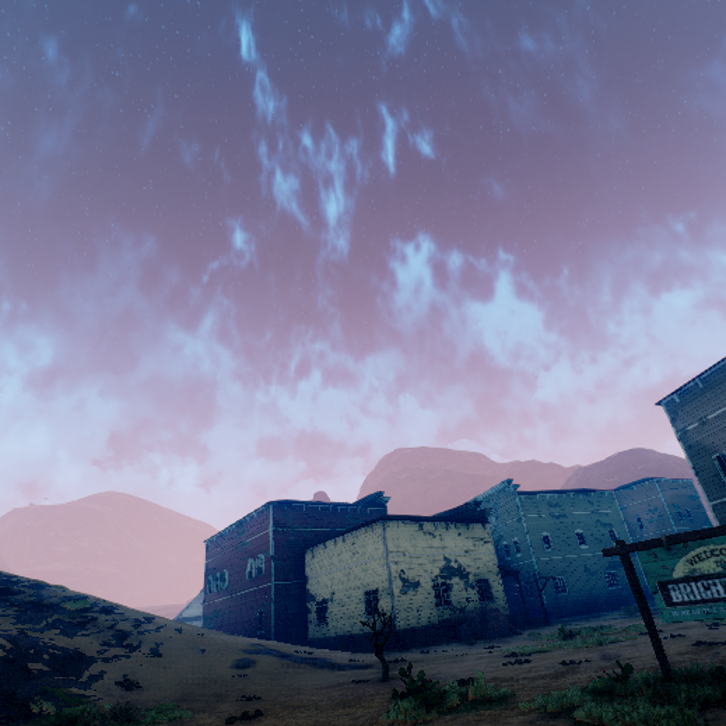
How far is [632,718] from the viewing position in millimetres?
5052

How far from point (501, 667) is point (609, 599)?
123ft

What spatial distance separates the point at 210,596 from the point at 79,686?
113 ft

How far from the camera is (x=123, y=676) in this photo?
1340cm

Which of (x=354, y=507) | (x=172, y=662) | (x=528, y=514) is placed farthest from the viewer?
(x=528, y=514)

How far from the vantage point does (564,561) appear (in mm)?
41281

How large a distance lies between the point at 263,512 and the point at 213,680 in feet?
77.5

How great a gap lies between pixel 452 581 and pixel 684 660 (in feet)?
68.1

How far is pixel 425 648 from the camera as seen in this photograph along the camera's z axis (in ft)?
76.4

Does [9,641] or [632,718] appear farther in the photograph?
[9,641]

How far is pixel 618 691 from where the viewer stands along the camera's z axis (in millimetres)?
6699

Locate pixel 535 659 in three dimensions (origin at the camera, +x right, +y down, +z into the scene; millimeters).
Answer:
(4915, 8533, 12190)

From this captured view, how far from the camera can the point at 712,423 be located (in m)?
23.1

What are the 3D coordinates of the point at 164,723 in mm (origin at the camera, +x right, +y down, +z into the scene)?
(-4399, 8055, 9472)

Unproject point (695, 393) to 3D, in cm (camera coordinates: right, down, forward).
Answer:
(1815, 184, 2411)

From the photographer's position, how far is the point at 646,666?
8.95 metres

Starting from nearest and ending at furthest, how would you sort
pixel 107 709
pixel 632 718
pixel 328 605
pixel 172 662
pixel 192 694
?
pixel 632 718 → pixel 107 709 → pixel 192 694 → pixel 172 662 → pixel 328 605

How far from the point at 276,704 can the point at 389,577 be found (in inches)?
648

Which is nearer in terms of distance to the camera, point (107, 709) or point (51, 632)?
point (107, 709)

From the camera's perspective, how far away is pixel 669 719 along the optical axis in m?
4.75

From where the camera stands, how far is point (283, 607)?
106 feet

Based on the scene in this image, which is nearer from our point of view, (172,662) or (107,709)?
(107,709)

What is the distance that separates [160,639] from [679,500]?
61.5 m
